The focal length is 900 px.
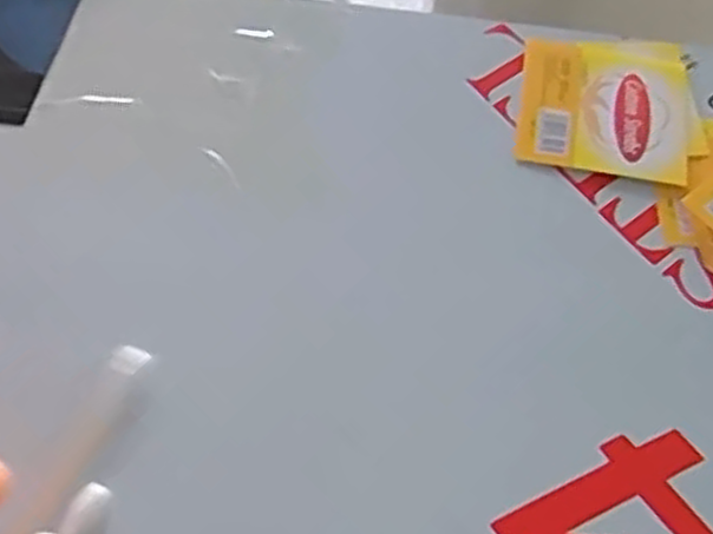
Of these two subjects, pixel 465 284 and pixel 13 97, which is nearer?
pixel 465 284

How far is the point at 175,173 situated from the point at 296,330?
0.049 m

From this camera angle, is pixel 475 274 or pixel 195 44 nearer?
pixel 475 274

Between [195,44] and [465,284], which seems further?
[195,44]

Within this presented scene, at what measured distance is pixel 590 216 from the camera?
0.706 ft

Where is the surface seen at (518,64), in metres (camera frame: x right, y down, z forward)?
(0.044, -0.055, 0.237)

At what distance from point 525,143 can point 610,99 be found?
1.07 inches

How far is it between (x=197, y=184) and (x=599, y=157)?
3.91 inches

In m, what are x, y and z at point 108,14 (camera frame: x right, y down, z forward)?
(-0.067, -0.068, 0.242)

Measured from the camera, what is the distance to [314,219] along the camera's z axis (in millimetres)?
216

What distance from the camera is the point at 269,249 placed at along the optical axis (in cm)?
21.5

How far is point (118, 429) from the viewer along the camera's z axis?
0.188 m

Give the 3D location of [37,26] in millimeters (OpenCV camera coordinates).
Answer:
(-85, -64, 239)

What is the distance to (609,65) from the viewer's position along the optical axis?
23.6cm

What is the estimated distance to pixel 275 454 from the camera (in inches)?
7.86

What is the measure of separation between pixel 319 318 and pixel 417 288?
0.024 m

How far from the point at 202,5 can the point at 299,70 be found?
0.035m

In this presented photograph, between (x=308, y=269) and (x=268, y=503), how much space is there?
53mm

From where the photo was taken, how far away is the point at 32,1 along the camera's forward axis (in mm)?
244

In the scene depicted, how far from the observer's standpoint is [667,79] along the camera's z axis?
0.234 m

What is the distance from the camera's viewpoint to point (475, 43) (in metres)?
0.240
